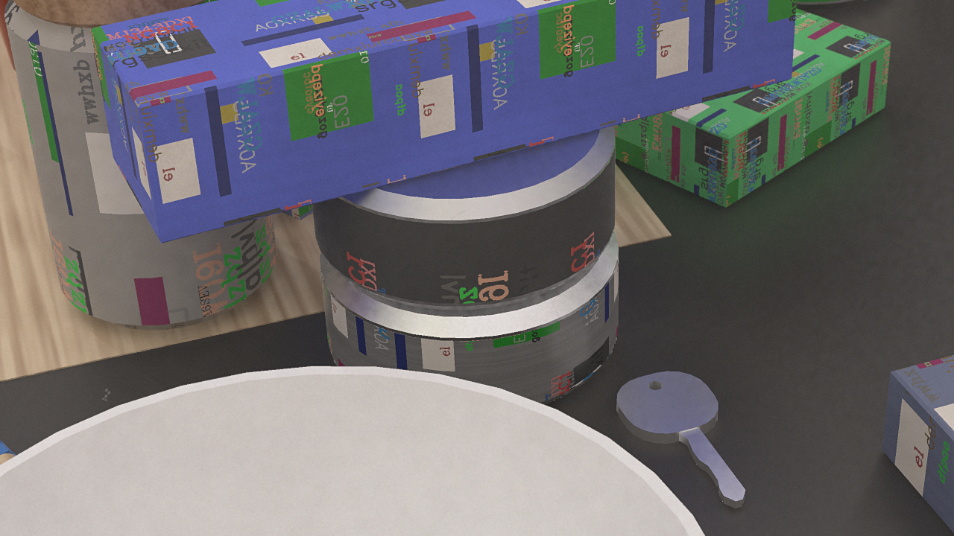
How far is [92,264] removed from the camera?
53.0 centimetres

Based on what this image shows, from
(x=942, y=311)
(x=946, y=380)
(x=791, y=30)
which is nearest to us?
(x=946, y=380)

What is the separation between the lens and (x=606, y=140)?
1.620ft

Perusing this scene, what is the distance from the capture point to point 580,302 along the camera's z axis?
0.49 metres

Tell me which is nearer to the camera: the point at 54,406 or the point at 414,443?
the point at 414,443

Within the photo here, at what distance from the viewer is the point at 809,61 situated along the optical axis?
2.016ft

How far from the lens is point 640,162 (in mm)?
610

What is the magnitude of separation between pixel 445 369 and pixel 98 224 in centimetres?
11.1

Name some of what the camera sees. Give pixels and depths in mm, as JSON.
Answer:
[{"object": "key", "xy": [678, 420], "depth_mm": 496}]

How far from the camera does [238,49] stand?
45.6 centimetres

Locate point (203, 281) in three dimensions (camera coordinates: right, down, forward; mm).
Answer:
(-80, 4, 535)

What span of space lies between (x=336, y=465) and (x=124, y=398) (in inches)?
4.81

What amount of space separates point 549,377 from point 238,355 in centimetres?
9.7

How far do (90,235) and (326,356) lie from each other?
76 millimetres

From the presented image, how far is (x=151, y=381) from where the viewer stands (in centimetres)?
52.6

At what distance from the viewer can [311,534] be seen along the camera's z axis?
16.59 inches

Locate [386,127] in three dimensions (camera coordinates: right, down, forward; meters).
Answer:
(-0.023, -0.036, 0.465)

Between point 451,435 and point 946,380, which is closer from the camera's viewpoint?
point 451,435
